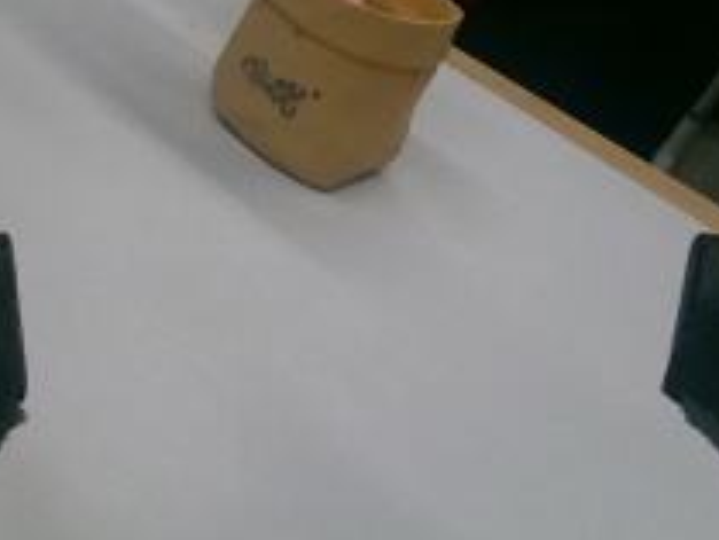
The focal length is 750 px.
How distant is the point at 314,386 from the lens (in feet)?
0.712

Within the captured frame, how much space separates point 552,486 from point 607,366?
0.071 m

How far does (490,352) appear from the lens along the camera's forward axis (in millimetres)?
260

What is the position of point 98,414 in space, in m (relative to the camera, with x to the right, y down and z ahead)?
(-0.065, 0.036, 0.182)

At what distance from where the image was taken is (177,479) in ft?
0.583

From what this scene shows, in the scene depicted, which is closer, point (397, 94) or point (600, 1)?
point (397, 94)

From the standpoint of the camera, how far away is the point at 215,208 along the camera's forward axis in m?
0.266

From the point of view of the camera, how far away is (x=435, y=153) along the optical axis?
0.367 m

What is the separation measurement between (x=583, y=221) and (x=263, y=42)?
0.178 metres

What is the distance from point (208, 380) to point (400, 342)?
0.228ft

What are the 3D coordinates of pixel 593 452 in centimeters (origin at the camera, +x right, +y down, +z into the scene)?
(7.1, 5.5, 24.2)

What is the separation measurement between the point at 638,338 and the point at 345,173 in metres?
0.129

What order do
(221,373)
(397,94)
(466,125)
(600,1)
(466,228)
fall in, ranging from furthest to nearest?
1. (600,1)
2. (466,125)
3. (466,228)
4. (397,94)
5. (221,373)

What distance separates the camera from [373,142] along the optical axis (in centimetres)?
29.4

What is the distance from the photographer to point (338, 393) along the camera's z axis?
219 millimetres

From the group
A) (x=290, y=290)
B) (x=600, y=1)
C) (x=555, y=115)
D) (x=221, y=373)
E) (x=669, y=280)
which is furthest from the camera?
(x=600, y=1)

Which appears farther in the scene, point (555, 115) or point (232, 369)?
point (555, 115)

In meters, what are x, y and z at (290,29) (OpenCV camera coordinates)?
(-0.026, -0.089, 0.270)

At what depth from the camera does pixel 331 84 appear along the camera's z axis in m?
0.272

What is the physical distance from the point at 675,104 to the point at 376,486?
64.03 inches

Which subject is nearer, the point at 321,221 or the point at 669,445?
the point at 669,445

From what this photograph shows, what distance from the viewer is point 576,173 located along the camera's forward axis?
1.345 feet
